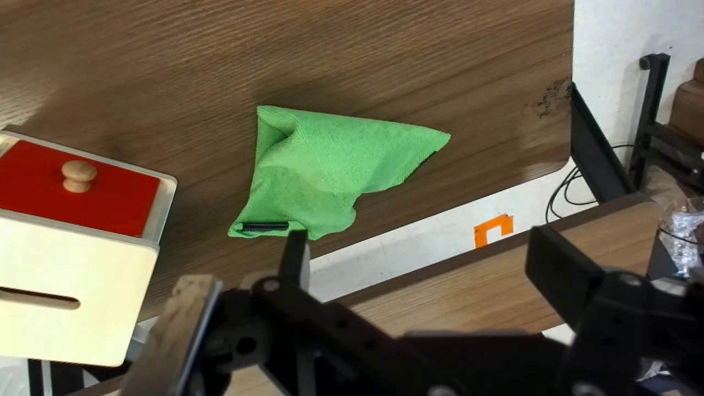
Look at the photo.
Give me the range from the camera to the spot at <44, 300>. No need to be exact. About 12 inches.
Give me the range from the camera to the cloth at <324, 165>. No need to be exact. About 15 inches.
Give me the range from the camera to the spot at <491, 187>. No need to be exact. About 19 inches.
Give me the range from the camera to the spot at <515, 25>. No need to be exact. About 15 inches.
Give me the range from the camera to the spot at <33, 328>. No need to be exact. About 13 inches.
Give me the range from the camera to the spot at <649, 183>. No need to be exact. About 53 inches.
